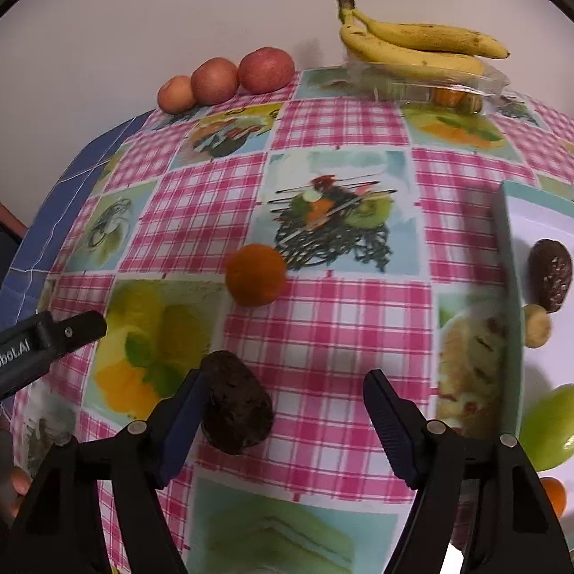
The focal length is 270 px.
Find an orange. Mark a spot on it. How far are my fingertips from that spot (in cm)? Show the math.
Where the fingertips would meet: pixel (285, 377), depth ≈ 12.9 cm
Orange: pixel (256, 270), depth ≈ 14.2 cm
Ahead = object depth − fingertip depth = 14.2 − 12.9 = 1.3 cm
Right of the fingertips ≈ -1.5 cm
Down from the fingertips ≈ -5.4 cm
Distance = √(ahead² + right² + down²) = √(1.3² + (-1.5)² + (-5.4)²) = 5.8 cm
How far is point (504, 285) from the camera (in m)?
0.13
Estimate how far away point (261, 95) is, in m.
0.29
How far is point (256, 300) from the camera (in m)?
0.15
